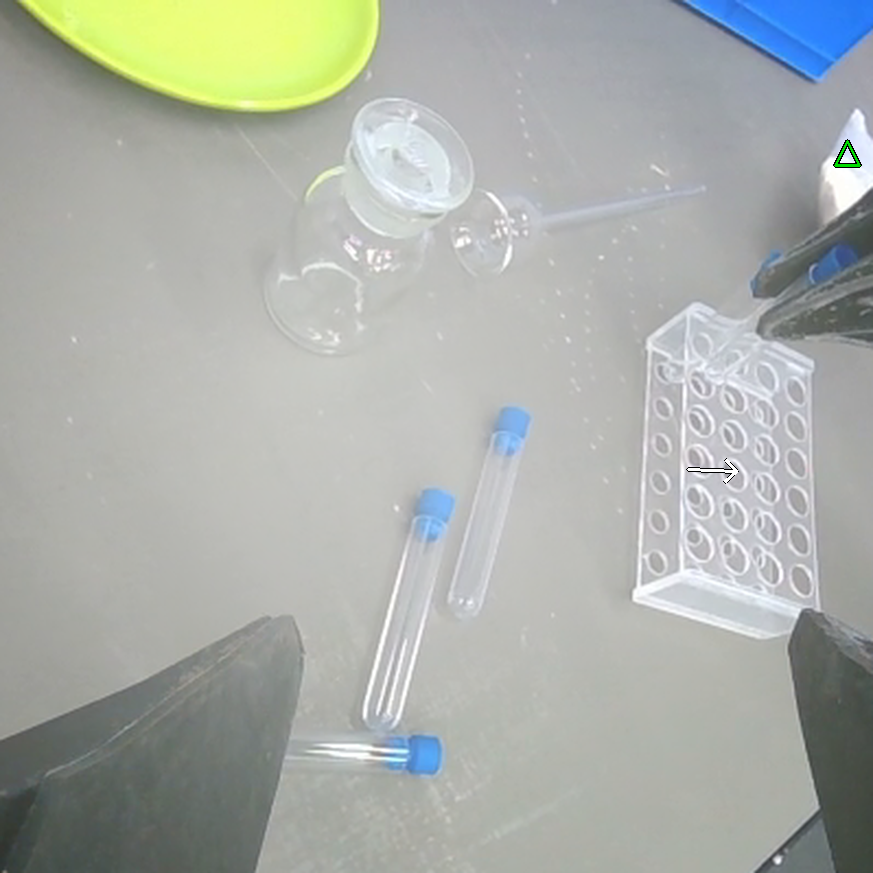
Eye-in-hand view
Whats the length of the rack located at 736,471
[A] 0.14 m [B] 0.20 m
A
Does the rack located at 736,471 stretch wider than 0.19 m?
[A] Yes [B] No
B
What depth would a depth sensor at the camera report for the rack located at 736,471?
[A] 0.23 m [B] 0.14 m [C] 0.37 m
C
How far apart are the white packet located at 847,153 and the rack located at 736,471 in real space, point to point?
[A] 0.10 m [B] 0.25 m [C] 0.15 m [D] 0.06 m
B
